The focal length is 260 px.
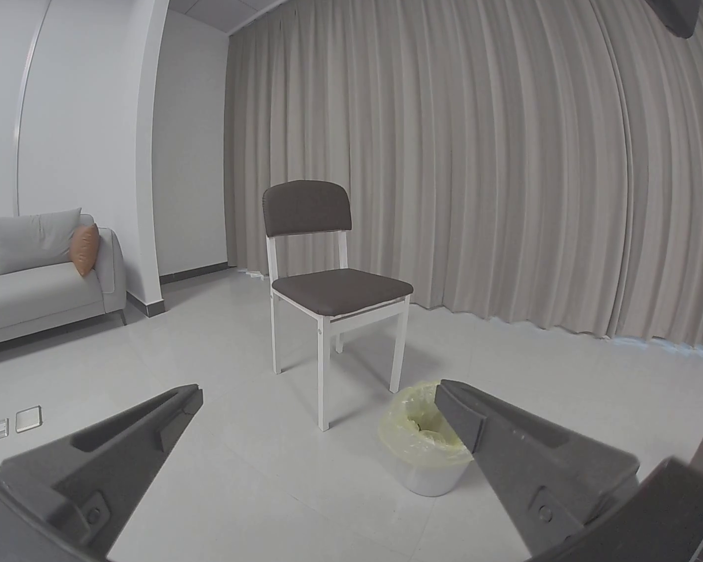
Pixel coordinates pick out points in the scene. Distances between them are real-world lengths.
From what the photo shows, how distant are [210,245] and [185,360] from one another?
5.903ft

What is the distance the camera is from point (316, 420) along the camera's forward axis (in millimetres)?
854

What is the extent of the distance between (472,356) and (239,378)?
3.624 ft

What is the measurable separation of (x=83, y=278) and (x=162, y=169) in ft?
4.65

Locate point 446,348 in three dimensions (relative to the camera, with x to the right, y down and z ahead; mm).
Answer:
(503, 353, 1327)

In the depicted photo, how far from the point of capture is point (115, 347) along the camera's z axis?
3.464ft

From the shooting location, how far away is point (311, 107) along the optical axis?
6.099 feet

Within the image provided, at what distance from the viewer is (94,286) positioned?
41.15 inches

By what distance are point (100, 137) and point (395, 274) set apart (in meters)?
2.59

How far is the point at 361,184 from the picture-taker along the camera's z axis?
73.79 inches

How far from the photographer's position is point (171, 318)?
1482 mm

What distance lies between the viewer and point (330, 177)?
1.95 metres

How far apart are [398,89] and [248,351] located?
1963 millimetres

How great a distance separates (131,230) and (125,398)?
3.788ft

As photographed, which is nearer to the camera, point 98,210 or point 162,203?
point 98,210

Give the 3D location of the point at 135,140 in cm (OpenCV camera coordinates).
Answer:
(-133.4, -88.1, 112.4)

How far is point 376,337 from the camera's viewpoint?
4.719 ft

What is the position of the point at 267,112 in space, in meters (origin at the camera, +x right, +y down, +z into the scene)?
(-0.780, -1.643, 2.121)

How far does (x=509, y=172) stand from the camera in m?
1.40

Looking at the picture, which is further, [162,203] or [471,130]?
[162,203]

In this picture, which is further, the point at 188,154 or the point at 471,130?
the point at 188,154
